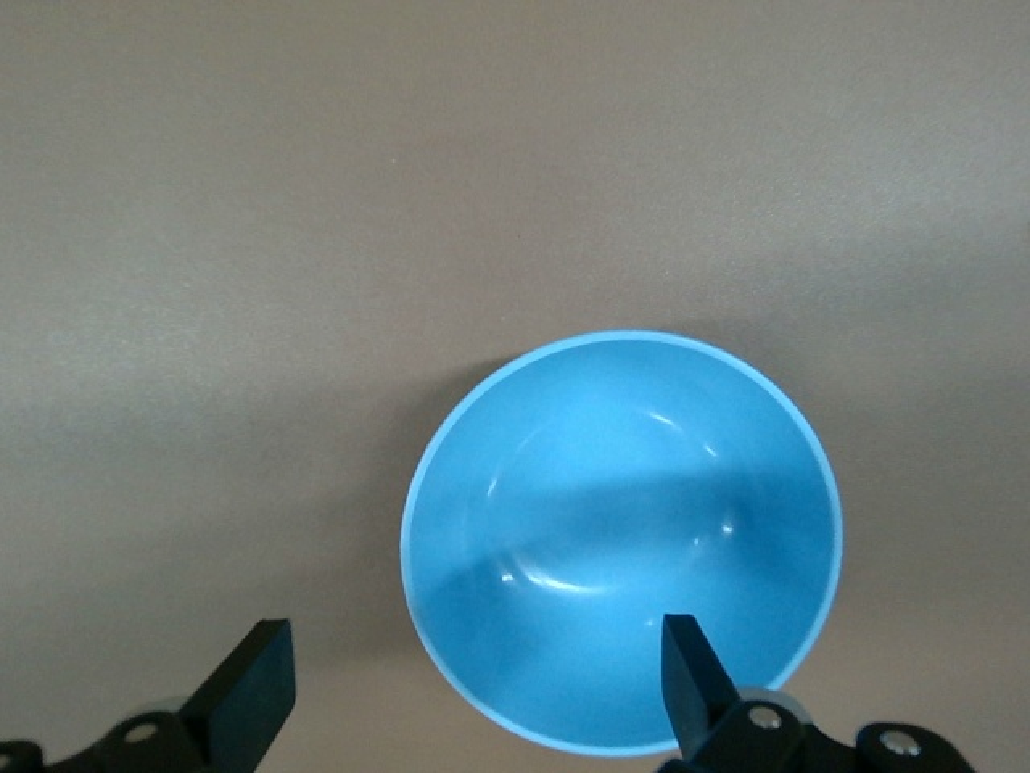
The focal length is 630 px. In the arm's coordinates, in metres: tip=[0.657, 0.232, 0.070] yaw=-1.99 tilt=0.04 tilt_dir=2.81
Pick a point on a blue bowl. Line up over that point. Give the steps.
Blue bowl: pixel (628, 479)
Spot straight below the gripper: (491, 538)
Offset right in the image ≈ 0.051 m
Offset up in the image ≈ 0.020 m
Image right, in the arm's axes = (cos(yaw), sin(yaw)) = (cos(-1.99), sin(-1.99)) = (-0.407, -0.913)
Image up, in the arm's axes = (-sin(yaw), cos(yaw)) = (0.913, -0.407)
Move = offset right × image right + offset up × image up = 0.051 × (-0.407, -0.913) + 0.020 × (0.913, -0.407) = (-0.002, -0.055) m
New position = tip + move = (0.657, 0.232) + (-0.002, -0.055) = (0.655, 0.177) m
Distance to move = √((-0.002)² + (-0.055)²) = 0.055 m
Lined up before moving (within 0.02 m)? 0.055 ≥ 0.02, so no
